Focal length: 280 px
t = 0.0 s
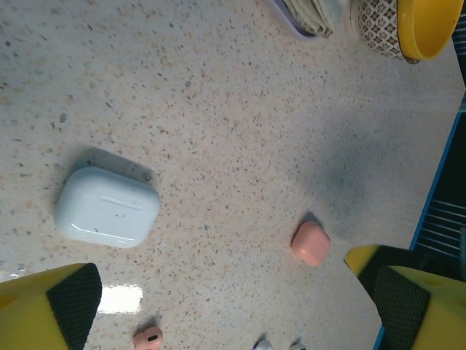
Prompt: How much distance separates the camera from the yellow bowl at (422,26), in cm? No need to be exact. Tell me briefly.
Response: Depth: 31 centimeters.

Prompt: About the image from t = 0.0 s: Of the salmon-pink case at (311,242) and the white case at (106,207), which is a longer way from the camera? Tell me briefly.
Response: The salmon-pink case is more distant.

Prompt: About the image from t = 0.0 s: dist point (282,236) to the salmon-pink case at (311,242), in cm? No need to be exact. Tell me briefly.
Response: Estimated: 4 centimeters.

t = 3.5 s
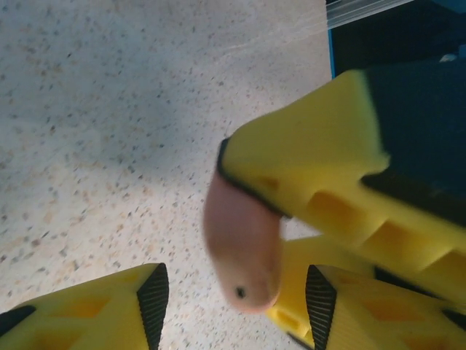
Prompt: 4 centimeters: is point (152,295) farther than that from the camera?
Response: yes

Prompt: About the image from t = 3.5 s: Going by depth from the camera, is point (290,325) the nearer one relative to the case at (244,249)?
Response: no

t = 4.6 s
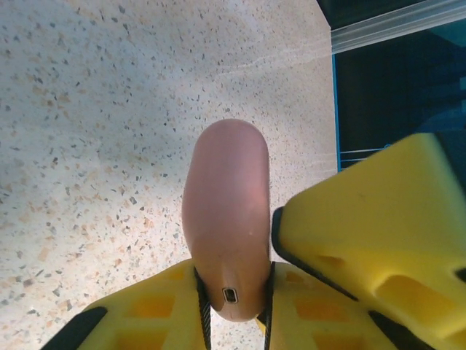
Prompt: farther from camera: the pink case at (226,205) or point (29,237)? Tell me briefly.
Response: Point (29,237) sits farther back.

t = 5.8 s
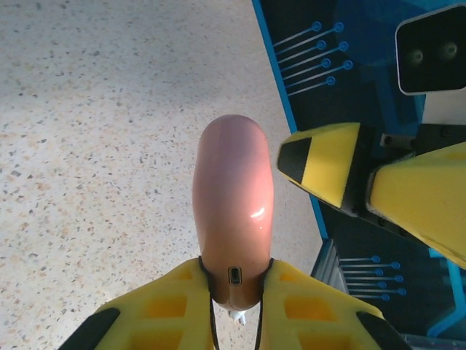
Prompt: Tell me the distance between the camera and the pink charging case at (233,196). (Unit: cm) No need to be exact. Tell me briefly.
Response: 7 centimeters or so.

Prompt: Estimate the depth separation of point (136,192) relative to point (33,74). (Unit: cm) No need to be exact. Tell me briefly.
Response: It's 5 centimeters farther away.

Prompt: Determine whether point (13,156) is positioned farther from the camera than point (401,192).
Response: yes

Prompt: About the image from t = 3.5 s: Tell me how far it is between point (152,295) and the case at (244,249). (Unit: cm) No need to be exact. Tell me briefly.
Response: Best guess: 3 centimeters.

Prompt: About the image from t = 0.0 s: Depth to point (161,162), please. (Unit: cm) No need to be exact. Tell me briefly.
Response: Point (161,162) sits about 21 centimeters away.

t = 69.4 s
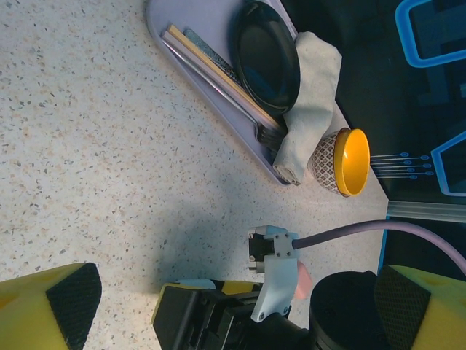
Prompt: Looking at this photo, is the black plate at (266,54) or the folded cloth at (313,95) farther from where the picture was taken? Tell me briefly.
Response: My answer is the folded cloth.

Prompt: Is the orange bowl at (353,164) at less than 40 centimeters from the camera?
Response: no

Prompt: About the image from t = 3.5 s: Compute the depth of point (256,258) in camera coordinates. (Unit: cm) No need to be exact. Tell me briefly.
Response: I'd say 7 centimeters.

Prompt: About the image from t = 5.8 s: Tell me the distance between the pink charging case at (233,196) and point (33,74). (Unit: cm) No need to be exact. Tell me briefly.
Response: Best guess: 20 centimeters.

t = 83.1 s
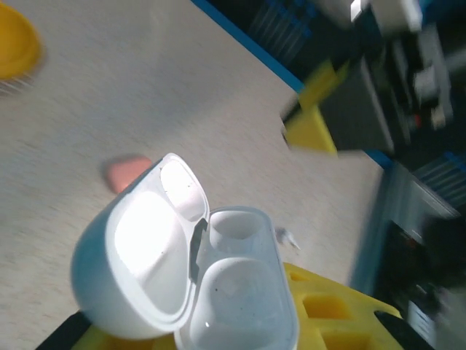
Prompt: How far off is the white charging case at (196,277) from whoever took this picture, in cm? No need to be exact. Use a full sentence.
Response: The camera is 6 centimeters from the white charging case at (196,277).

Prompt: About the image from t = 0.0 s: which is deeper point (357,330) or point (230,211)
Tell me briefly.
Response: It's point (357,330).

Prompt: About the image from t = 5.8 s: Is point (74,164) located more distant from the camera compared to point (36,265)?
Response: yes

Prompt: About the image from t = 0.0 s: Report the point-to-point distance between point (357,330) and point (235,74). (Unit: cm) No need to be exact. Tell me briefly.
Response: approx 54 centimeters

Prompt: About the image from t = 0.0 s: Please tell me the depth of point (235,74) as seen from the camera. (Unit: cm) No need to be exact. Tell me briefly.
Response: About 23 centimeters from the camera.

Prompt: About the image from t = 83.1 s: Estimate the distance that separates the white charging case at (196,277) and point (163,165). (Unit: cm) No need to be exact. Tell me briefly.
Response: Close to 3 centimeters.

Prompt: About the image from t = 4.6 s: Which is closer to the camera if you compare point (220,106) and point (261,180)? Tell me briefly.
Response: Point (261,180) is the nearer one.

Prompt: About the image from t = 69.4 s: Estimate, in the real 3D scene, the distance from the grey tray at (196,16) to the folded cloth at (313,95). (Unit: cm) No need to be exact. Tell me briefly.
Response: Best guess: 23 centimeters.

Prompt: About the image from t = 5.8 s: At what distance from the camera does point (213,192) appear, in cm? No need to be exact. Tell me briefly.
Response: Approximately 7 centimeters.

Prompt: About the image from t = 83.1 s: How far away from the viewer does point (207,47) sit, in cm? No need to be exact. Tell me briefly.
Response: 59 centimeters.

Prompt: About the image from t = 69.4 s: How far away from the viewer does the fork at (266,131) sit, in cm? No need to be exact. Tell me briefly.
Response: Looks like 40 centimeters.

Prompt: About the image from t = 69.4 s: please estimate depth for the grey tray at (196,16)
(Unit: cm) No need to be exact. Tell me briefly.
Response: 31 centimeters.

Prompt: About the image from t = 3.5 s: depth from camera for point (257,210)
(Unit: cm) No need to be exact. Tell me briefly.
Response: About 7 centimeters from the camera.

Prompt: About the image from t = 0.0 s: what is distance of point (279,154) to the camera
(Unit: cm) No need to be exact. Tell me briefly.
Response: I'd estimate 29 centimeters.

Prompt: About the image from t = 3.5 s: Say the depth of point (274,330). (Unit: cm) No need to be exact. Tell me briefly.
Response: It's 29 centimeters away.

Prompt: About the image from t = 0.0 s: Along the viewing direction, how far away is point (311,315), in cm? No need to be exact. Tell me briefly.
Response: The camera is 40 centimeters from point (311,315).

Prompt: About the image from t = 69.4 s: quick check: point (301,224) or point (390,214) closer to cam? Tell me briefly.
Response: Point (301,224) is closer.

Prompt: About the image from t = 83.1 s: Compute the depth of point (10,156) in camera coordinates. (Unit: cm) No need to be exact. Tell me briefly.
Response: About 31 centimeters.

